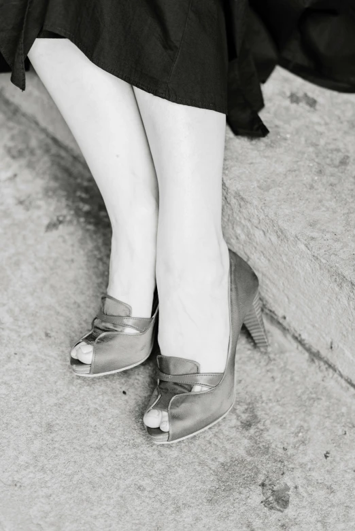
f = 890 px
how far is it the spot at 183,284 to the silver high heel shoe at pixel 216,384

Just about 11.8 cm.

What's the depth of the shoe heel in this frame?

I'd estimate 109.2 cm.

Looking at this photo, what's the depth of the shoe strap at pixel 192,378?

Approximately 98.2 cm.

Tell me the distance between the camera and the silver high heel shoe at pixel 216,384.

It's 99.0 cm away.

How far is the spot at 56,414 from me, looking through this camera?

Roughly 101.6 cm from the viewpoint.

Determine whether the spot at 132,343 is located at a distance greater than 50 cm from the camera. Answer yes or no.

yes

The spot at 183,284 — depth?

It's 98.1 cm away.

